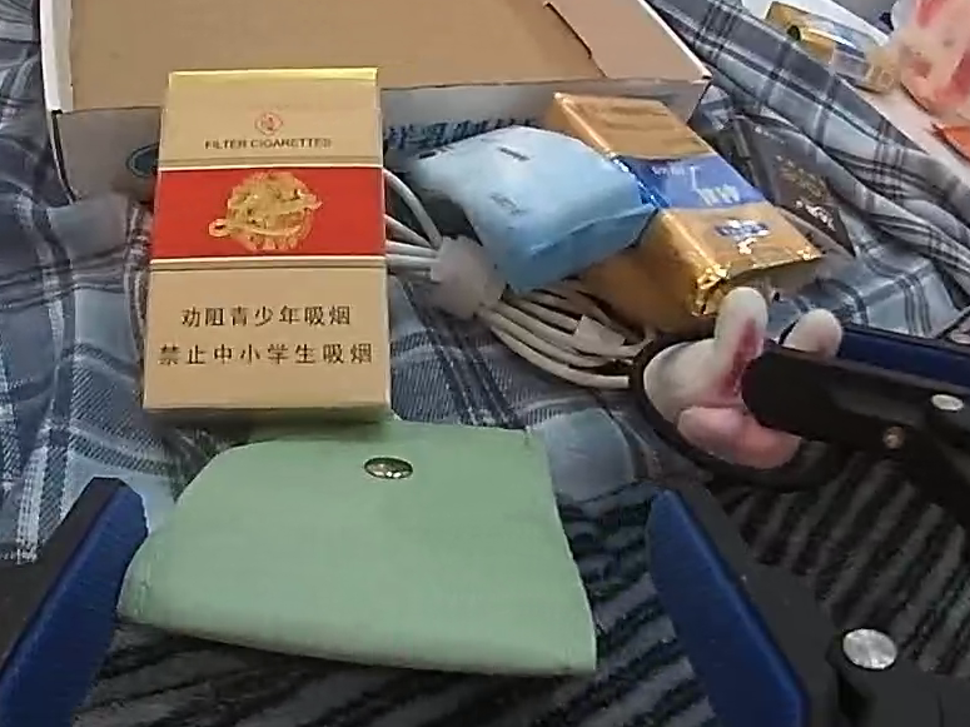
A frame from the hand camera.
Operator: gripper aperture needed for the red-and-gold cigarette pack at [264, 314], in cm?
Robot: 5.4 centimetres
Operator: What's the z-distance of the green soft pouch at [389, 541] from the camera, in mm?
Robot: 126 millimetres
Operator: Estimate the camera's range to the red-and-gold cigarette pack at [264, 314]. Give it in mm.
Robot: 168 millimetres
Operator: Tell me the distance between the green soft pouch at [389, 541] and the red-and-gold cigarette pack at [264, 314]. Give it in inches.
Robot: 2.5 inches
